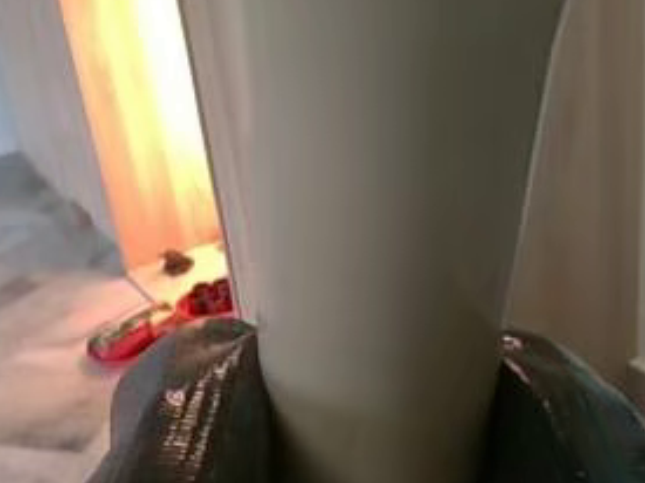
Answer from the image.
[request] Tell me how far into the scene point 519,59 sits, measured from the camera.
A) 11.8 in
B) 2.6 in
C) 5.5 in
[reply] B) 2.6 in
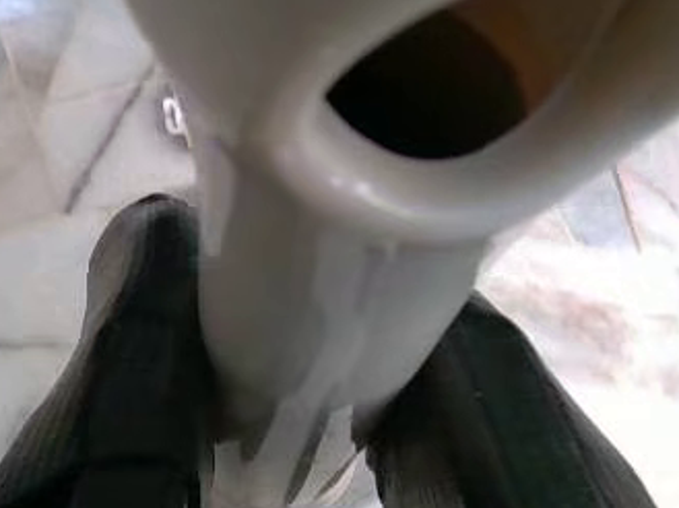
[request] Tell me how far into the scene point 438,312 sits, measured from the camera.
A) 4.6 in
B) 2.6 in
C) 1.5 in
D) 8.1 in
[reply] B) 2.6 in
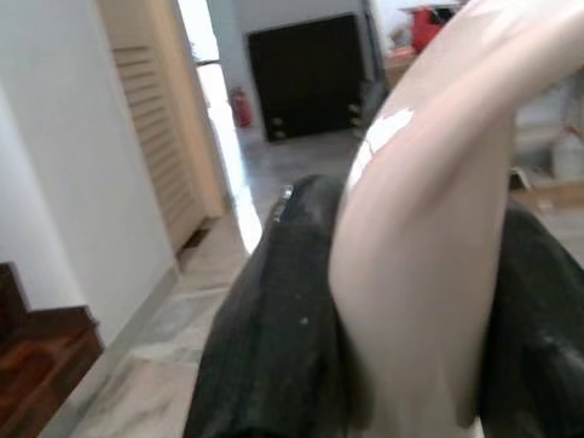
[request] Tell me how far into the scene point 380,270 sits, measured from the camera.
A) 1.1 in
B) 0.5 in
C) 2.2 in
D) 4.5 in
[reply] C) 2.2 in
